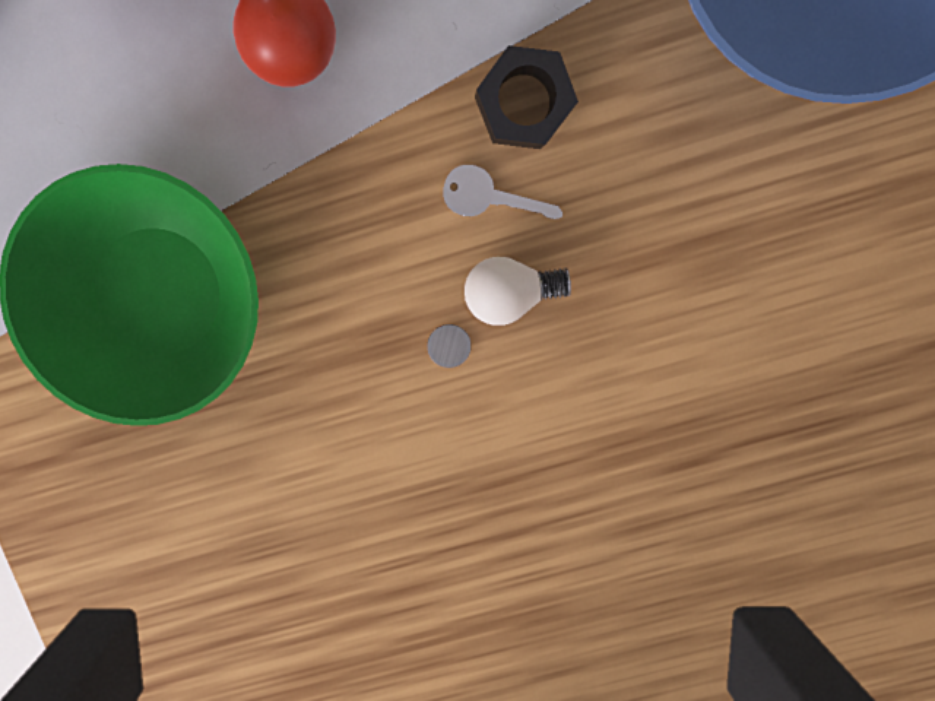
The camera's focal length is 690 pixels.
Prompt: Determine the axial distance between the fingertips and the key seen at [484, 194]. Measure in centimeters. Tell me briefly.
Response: That'd be 23.8 cm.

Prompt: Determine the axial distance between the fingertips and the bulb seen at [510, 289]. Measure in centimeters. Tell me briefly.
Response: That'd be 20.9 cm.

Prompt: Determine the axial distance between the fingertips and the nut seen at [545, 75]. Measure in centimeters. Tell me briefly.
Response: That'd be 22.6 cm.

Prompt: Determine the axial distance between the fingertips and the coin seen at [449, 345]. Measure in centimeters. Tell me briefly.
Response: That'd be 23.8 cm.

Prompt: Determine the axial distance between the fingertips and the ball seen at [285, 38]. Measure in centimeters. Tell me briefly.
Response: That'd be 20.0 cm.

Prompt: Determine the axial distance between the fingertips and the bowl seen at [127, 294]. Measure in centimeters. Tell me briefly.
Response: That'd be 23.8 cm.

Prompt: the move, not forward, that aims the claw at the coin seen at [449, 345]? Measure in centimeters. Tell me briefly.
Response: Translate 0.9 cm to the right and 0.2 cm up.

